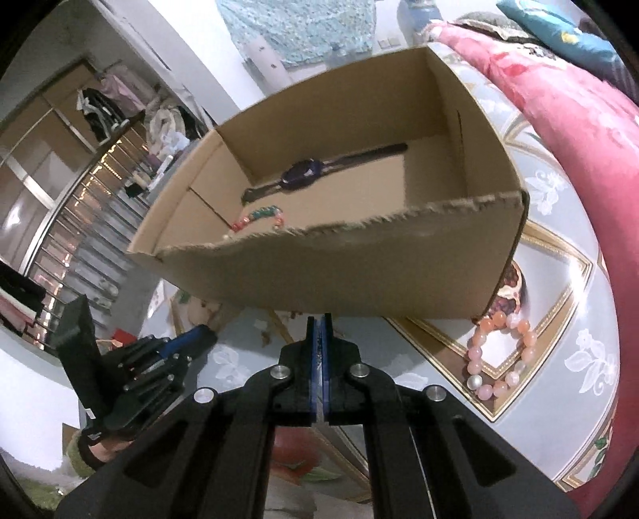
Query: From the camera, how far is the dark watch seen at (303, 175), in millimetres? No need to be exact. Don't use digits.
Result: Two hundred eighty-six millimetres.
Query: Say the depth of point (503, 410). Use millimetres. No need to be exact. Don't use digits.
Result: Ninety-six millimetres.
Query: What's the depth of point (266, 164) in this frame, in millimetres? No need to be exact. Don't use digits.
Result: Three hundred forty-two millimetres.
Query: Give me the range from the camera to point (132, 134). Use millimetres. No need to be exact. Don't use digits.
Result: One thousand eight hundred thirty-eight millimetres.
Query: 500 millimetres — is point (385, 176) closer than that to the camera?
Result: Yes.
